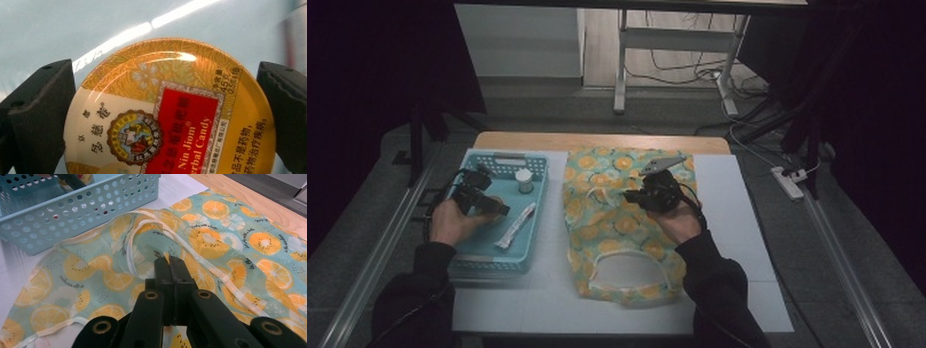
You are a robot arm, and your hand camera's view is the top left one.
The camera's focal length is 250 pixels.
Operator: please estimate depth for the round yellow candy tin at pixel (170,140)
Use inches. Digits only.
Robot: 2.9
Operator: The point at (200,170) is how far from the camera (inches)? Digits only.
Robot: 2.9
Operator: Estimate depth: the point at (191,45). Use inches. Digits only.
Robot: 2.9
